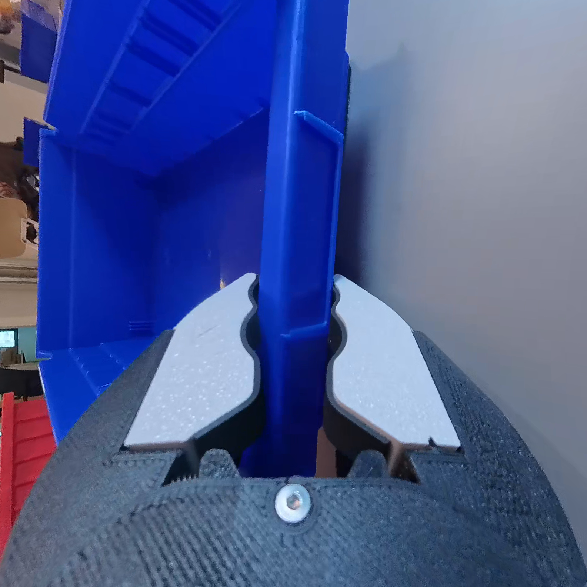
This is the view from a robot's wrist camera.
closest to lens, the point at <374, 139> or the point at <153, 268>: The point at <374, 139>.
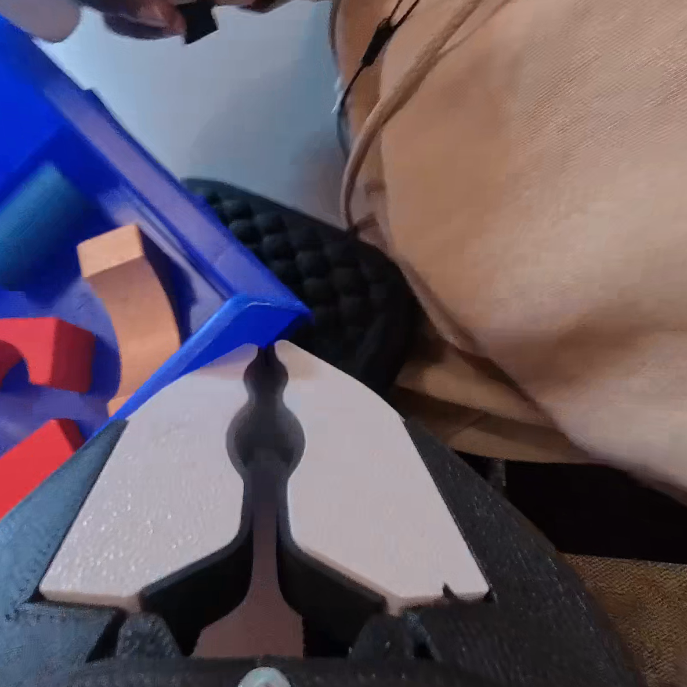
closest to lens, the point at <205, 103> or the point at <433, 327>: The point at <433, 327>.
